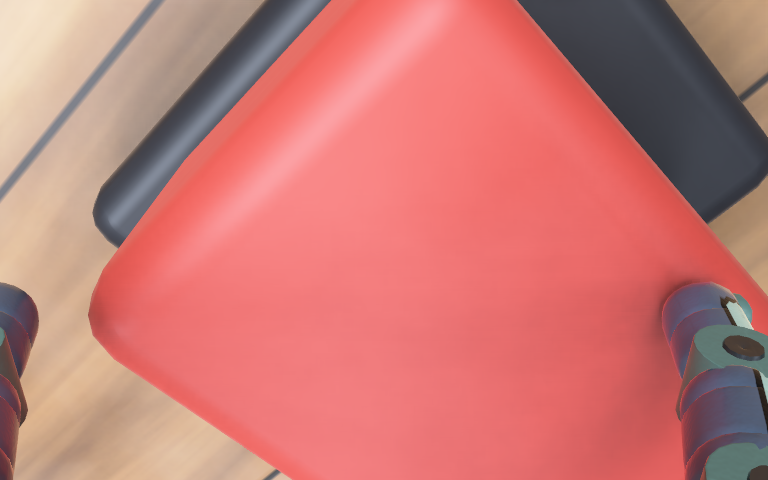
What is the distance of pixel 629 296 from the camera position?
0.092m

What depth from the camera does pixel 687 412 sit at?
7.1 centimetres

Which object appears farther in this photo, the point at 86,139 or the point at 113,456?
the point at 113,456

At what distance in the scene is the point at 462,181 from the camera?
8.4cm

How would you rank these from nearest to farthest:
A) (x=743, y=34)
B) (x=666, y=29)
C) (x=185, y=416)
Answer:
(x=666, y=29) → (x=743, y=34) → (x=185, y=416)

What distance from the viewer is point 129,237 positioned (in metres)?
0.104

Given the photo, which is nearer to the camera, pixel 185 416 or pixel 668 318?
pixel 668 318

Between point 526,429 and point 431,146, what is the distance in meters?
0.050

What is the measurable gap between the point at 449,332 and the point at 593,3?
8.8cm

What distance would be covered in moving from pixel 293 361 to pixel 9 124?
0.134m

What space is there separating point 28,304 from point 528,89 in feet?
0.237

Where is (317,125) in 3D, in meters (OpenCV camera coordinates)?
(-0.008, -0.014, 0.081)

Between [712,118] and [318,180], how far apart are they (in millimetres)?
113

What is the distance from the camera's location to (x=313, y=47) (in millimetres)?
85

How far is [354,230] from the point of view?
0.285ft

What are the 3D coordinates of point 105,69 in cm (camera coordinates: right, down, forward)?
(-7.5, -4.6, 17.5)

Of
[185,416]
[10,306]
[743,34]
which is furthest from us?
[185,416]

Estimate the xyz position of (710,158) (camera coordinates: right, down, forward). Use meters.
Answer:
(0.079, -0.020, 0.158)

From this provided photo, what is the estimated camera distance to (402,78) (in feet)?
0.256

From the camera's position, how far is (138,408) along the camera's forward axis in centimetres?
22.6

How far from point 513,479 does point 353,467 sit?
27mm

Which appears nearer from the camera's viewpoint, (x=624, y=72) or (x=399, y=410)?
(x=399, y=410)

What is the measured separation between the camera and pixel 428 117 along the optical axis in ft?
0.263
